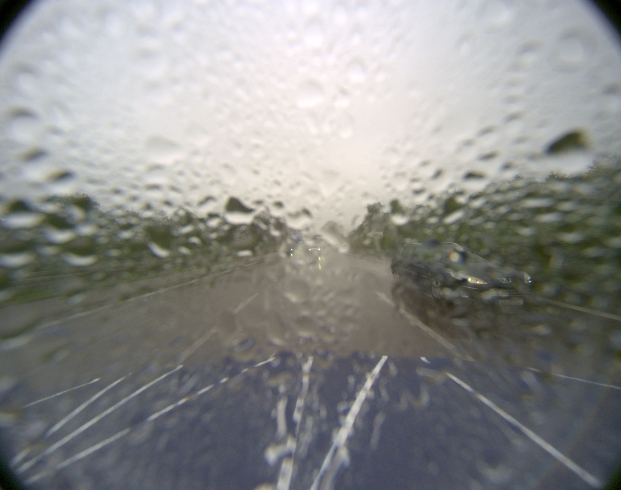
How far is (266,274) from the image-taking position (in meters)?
12.8

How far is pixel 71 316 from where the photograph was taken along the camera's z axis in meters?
5.75

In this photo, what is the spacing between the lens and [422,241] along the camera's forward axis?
13.7 meters

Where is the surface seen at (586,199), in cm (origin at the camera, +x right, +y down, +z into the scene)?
(2957, -519, 2343)

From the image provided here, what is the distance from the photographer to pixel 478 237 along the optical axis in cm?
873

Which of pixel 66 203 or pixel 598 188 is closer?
pixel 598 188

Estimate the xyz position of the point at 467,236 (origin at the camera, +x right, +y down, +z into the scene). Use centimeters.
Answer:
(750, -50, 1050)

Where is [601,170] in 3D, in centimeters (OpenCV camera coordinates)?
(2982, -792, 2242)

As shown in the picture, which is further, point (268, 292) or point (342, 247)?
point (342, 247)

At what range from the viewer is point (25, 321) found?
553 centimetres

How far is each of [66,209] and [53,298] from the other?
10658cm

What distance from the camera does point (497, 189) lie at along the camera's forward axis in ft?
113

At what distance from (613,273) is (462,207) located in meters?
48.2

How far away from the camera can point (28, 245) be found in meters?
66.1

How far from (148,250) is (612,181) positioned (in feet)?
147

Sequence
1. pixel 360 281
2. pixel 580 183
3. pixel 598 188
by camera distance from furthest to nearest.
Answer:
1. pixel 580 183
2. pixel 598 188
3. pixel 360 281

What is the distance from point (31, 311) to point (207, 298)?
4778 millimetres

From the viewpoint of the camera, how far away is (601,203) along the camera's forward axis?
72.5ft

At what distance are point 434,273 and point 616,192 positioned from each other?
1223 inches

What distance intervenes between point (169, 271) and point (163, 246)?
599cm

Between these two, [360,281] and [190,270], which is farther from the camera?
[190,270]

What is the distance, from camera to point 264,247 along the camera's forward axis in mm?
62734

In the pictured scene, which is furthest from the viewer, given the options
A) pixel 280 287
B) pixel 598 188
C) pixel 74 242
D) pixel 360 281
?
pixel 74 242
